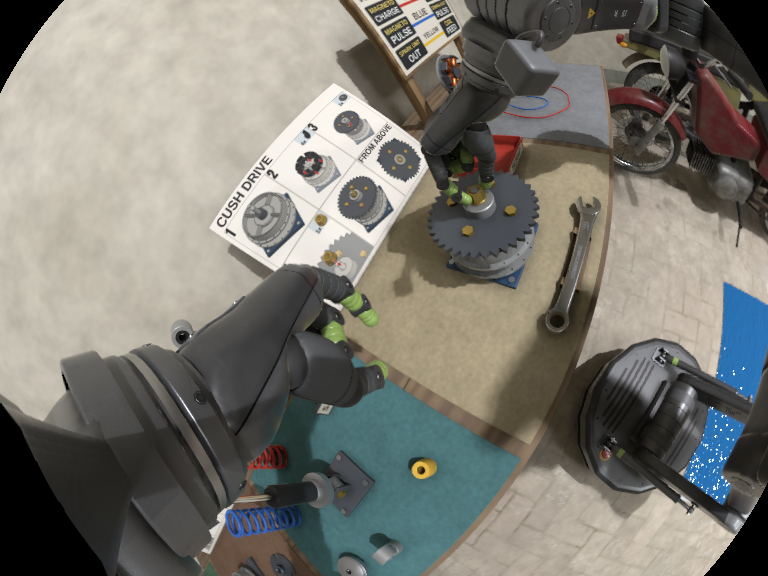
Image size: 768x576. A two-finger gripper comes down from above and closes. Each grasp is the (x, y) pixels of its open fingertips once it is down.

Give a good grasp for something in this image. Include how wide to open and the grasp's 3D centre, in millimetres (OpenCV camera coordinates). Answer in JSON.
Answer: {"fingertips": [[419, 453], [434, 482]], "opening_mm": 47, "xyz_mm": [57, 238, 284]}

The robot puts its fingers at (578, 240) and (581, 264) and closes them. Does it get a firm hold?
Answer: No

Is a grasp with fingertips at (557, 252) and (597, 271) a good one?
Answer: Yes

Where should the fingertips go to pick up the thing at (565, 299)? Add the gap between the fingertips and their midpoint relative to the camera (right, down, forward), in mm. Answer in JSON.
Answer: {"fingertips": [[564, 257], [590, 264]], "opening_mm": 41, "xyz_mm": [274, -38, 295]}

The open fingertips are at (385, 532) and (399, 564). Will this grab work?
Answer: Yes

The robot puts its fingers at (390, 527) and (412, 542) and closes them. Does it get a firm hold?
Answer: No

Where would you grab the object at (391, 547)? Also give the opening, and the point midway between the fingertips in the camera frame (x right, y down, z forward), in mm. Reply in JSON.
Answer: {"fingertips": [[381, 540], [402, 558]], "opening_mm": 42, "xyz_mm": [10, 362, 229]}

